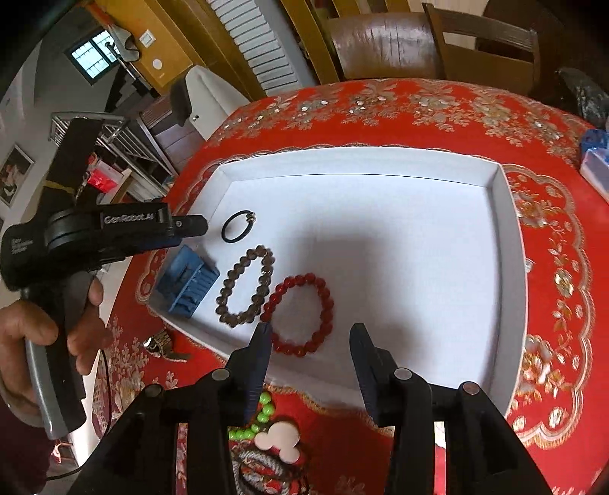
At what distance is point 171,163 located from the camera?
2.771ft

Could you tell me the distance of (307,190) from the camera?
24.4 cm

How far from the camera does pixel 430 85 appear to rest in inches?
10.82

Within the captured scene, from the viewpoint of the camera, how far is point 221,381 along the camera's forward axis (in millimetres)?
72

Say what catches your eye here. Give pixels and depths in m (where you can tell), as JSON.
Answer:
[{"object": "green bead bracelet", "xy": [264, 418]}, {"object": "brown bead bracelet", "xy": [246, 286]}, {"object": "bench", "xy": [386, 45]}, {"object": "small blue box", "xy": [188, 284], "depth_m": 0.209}, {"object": "shallow white tray", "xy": [358, 162], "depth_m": 0.216}, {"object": "red bead bracelet", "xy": [301, 314]}]

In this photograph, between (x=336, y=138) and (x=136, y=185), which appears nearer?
(x=336, y=138)

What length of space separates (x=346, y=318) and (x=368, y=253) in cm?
5.6

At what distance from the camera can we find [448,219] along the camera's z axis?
0.571ft

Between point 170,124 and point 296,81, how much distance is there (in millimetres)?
552

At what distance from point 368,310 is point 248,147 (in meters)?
0.33

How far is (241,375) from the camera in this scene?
79 millimetres

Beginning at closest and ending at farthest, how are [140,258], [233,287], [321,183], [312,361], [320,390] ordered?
[320,390] < [312,361] < [233,287] < [321,183] < [140,258]

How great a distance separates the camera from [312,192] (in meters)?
0.24

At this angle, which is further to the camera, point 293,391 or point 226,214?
point 226,214

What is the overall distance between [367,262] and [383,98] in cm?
29.8

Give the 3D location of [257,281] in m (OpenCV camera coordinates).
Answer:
(-0.045, 0.011, 0.212)

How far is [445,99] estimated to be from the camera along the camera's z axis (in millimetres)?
247

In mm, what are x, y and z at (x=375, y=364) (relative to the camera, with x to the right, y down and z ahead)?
(27, 37, 84)
